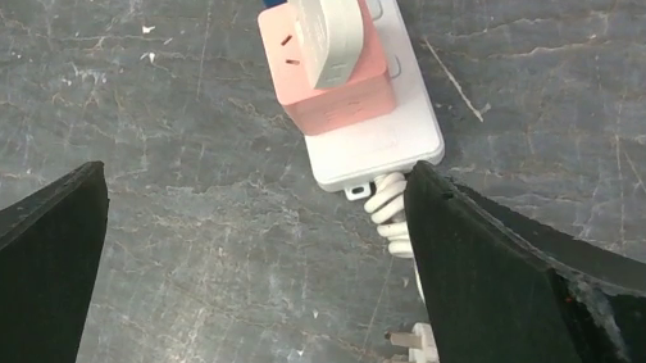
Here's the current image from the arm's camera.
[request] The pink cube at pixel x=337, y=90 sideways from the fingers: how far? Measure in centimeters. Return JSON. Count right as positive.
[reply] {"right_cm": 4.1}
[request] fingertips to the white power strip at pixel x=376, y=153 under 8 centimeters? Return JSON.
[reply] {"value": false}
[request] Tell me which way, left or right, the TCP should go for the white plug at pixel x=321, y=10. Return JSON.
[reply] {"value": "right"}
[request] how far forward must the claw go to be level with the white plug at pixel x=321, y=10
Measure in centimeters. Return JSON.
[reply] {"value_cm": 10.2}
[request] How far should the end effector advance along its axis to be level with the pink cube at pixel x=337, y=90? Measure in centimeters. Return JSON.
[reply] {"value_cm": 10.6}
